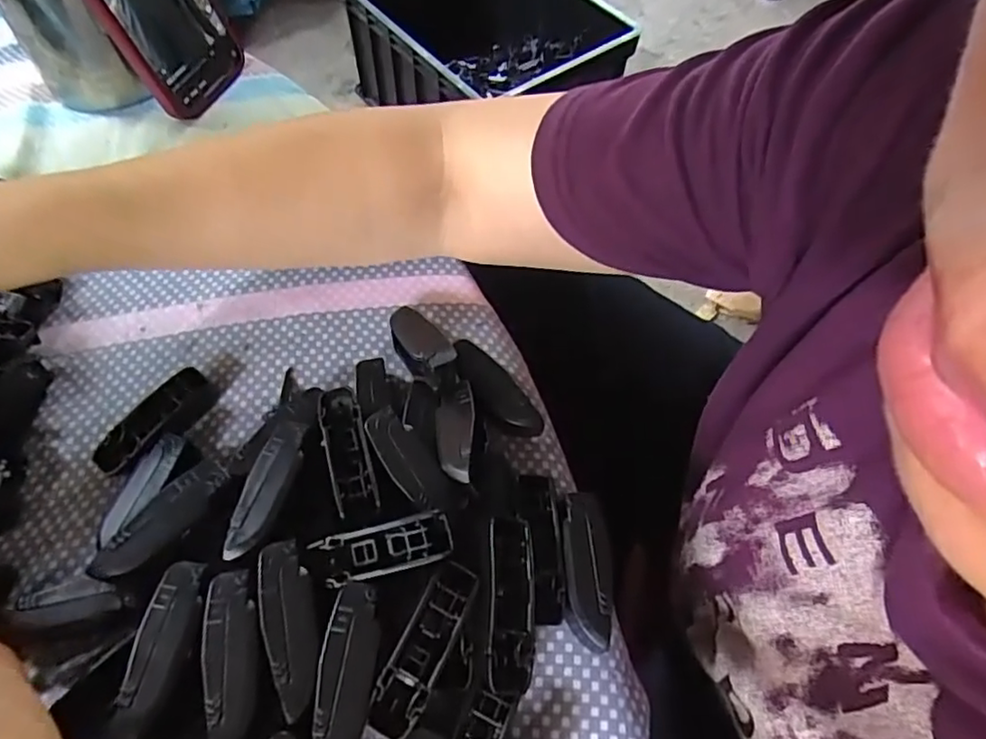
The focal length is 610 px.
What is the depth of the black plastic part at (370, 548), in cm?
21.8
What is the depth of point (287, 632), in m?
0.204
